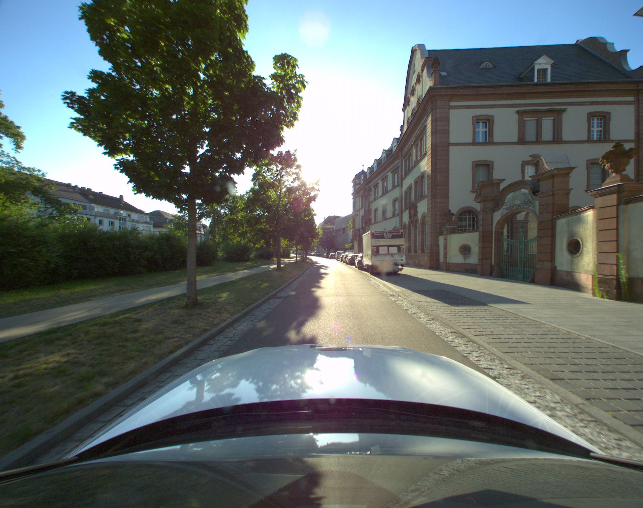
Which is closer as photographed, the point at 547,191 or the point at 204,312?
the point at 204,312

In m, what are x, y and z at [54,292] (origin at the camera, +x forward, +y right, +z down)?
(7.52, -8.47, 1.24)

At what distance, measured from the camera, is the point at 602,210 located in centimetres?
767

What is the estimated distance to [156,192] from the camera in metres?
5.62

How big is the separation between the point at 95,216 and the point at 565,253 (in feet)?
253

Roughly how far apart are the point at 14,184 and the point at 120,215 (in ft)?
155

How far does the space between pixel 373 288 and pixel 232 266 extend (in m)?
15.4

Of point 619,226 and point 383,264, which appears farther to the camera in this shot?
point 383,264

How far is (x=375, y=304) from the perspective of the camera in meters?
7.32

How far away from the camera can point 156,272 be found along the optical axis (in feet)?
45.1

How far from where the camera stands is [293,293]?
31.5 feet

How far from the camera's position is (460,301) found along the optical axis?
756 cm

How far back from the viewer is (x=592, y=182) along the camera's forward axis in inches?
797

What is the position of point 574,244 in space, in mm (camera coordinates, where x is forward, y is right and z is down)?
(9623, 9955, -320)

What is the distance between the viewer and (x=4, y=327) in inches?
177

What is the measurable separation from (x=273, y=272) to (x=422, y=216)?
1562cm

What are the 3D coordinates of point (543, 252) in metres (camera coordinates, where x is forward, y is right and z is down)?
(10.92, 9.86, -0.02)

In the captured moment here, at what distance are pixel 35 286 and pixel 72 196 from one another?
65099 millimetres

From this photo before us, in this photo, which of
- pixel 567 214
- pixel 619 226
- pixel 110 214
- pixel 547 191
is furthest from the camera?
pixel 110 214

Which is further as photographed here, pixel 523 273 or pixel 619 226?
pixel 523 273

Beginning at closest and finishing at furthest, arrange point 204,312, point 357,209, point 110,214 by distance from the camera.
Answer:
point 204,312 → point 357,209 → point 110,214

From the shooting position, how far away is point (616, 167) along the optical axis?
749 cm

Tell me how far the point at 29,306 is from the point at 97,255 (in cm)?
453
